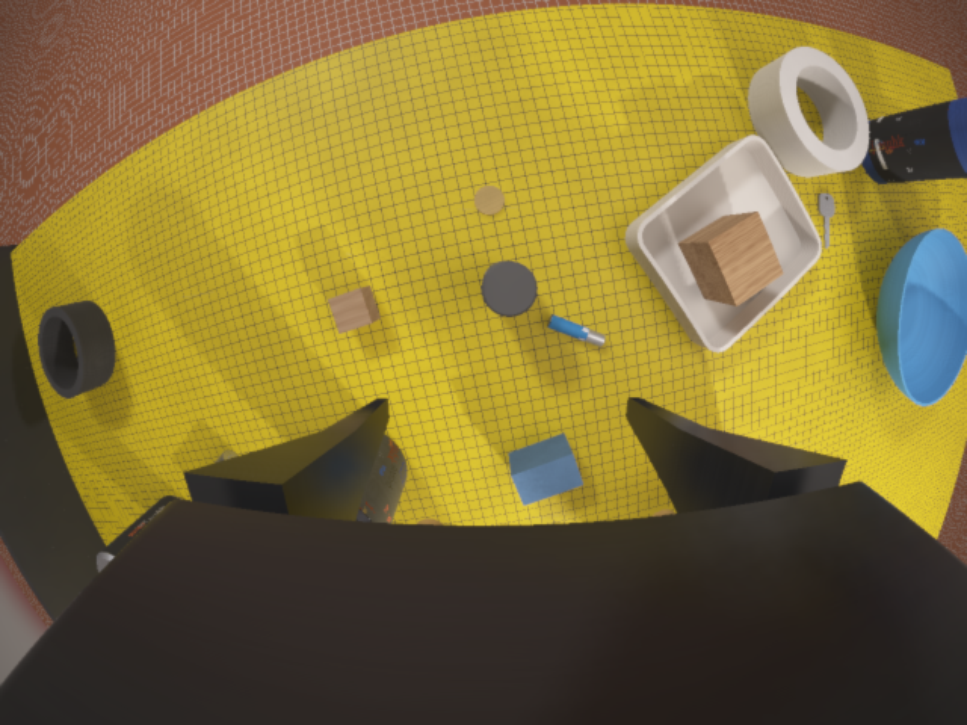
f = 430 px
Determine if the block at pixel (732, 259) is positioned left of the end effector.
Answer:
no
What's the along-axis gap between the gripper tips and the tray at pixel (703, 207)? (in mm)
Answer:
176 millimeters
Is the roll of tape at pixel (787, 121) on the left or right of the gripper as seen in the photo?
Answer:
right
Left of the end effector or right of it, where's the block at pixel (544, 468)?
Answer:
right
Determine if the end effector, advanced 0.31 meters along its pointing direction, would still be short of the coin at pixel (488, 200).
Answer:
no
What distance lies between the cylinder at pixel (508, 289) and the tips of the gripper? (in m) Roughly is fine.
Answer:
0.12 meters
